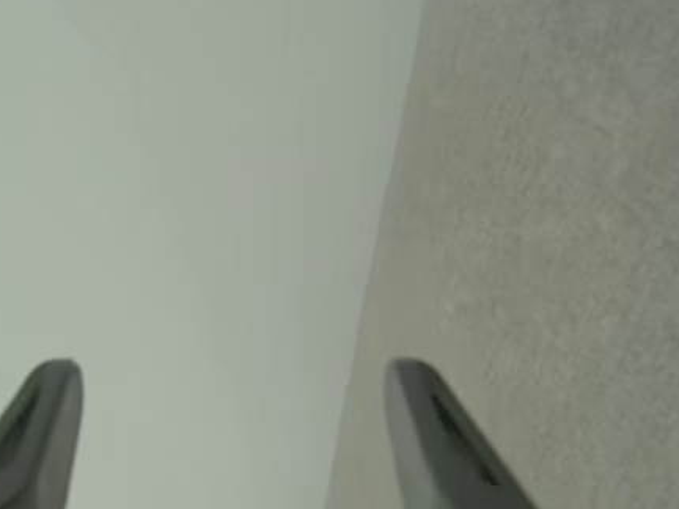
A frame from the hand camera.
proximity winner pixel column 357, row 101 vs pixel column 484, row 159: pixel column 484, row 159
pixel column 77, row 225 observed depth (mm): 607
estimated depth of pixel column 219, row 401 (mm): 693
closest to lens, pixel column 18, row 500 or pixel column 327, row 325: pixel column 18, row 500
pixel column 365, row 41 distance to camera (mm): 597
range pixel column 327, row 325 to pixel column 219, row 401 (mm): 124
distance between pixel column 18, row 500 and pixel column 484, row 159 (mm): 204
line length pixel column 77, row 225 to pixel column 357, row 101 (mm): 244
